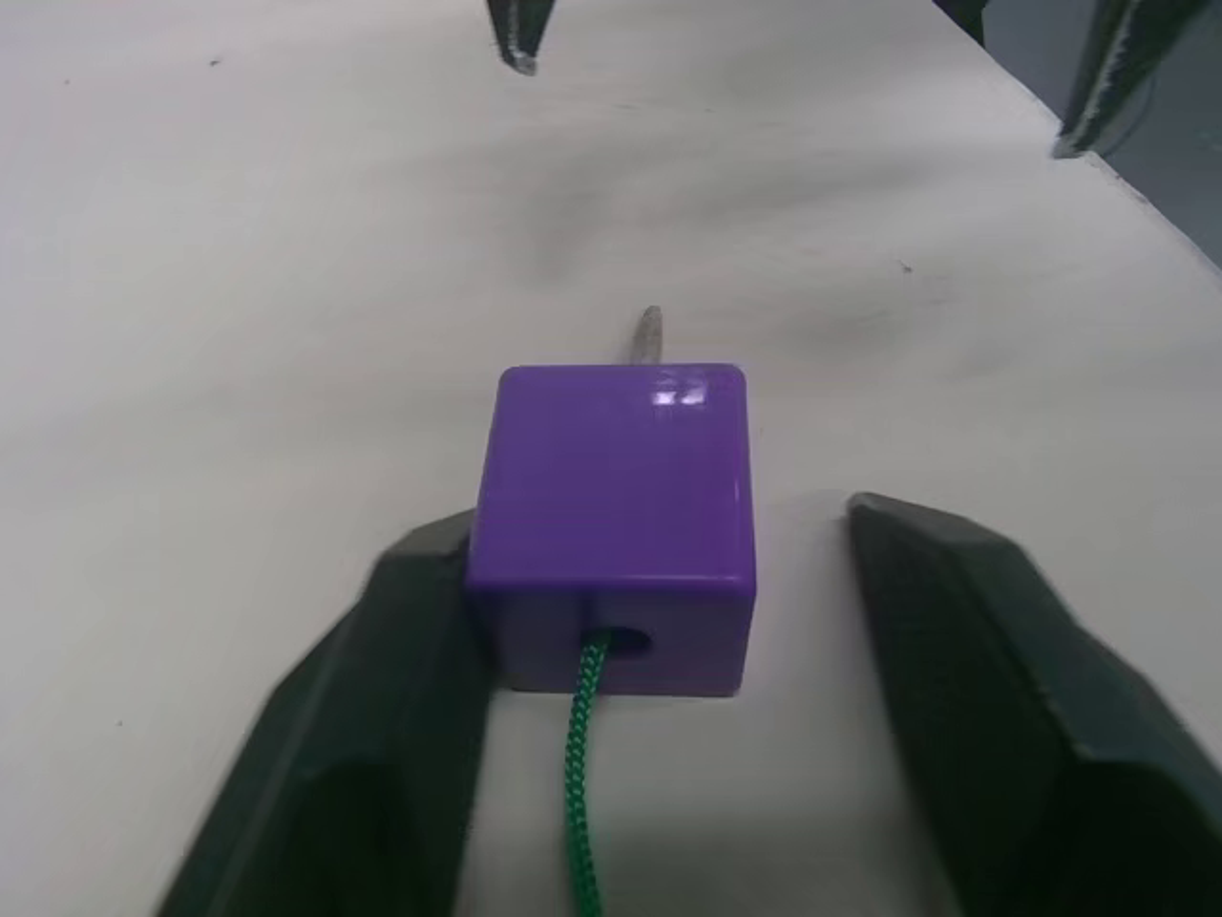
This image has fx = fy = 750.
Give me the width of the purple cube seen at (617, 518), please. Approximately 2.8 centimetres
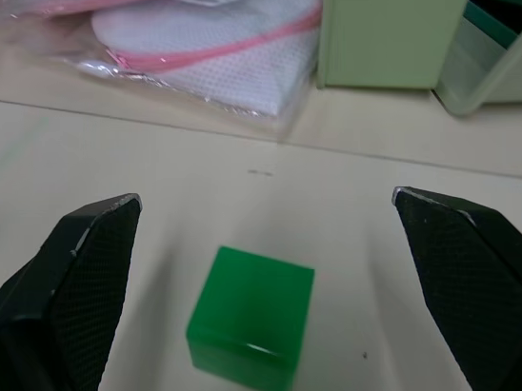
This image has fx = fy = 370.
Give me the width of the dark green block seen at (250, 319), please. Approximately 2.8 centimetres
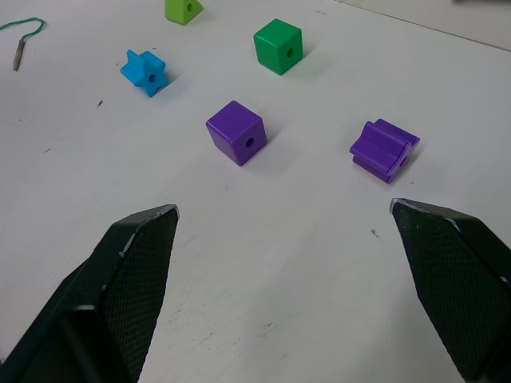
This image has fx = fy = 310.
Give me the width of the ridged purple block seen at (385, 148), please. Approximately 3.2 centimetres
